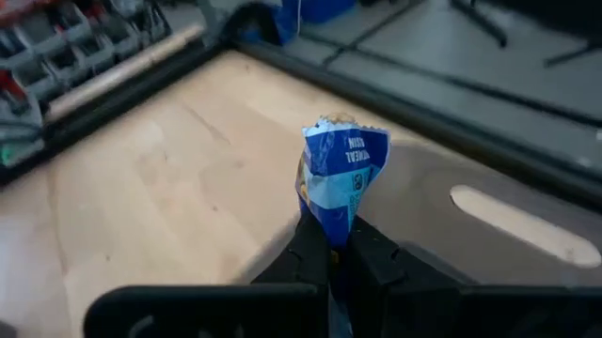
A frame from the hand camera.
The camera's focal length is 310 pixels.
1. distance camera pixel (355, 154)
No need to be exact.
0.08 m
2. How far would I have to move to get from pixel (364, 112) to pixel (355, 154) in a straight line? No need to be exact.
0.22 m
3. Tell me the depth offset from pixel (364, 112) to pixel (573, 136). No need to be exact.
0.90 m
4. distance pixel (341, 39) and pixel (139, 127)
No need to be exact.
2.04 m
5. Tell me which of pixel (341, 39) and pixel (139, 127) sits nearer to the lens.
pixel (139, 127)
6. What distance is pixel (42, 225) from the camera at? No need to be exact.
0.31 m
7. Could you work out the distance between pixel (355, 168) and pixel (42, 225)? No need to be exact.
0.36 m
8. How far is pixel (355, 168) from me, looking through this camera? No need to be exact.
0.08 m
